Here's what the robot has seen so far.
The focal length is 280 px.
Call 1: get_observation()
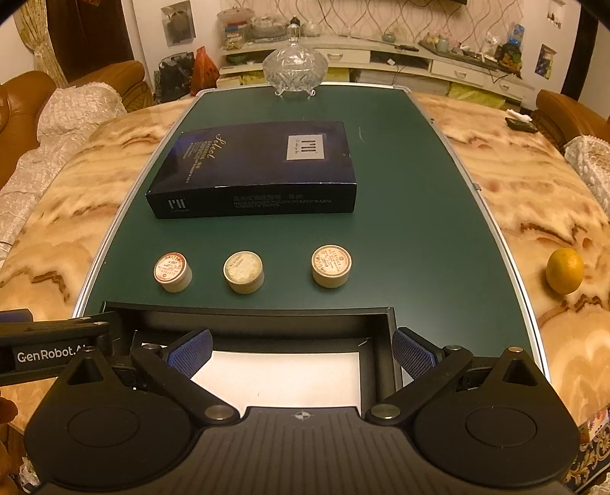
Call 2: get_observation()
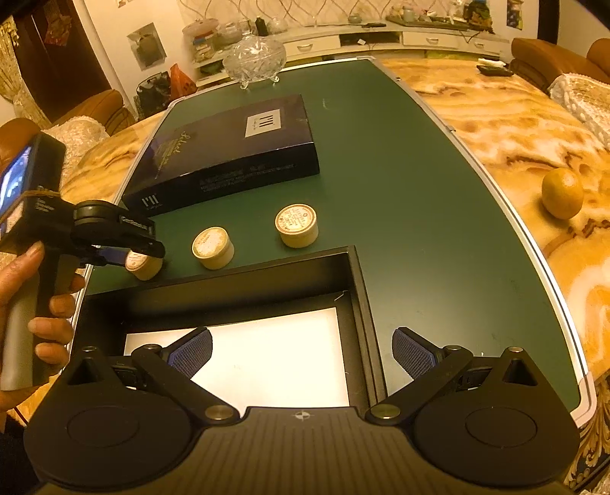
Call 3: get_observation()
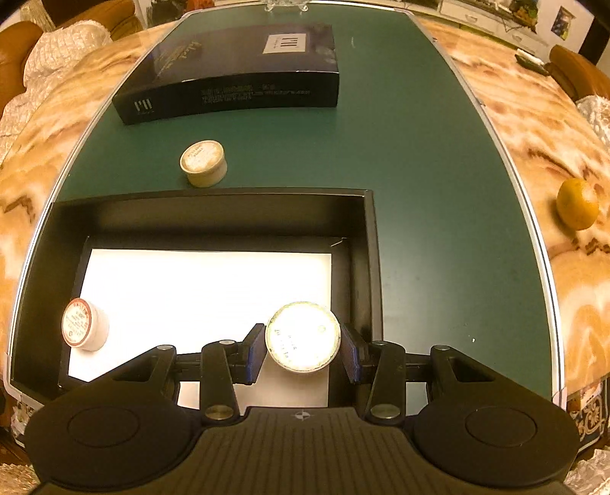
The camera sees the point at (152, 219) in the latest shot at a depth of 20 centimetres.
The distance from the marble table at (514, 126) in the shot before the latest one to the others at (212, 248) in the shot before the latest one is 58 centimetres.
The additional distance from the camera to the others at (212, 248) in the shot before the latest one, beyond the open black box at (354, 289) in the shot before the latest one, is 9 centimetres.
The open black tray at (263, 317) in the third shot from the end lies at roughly 23 centimetres from the camera.
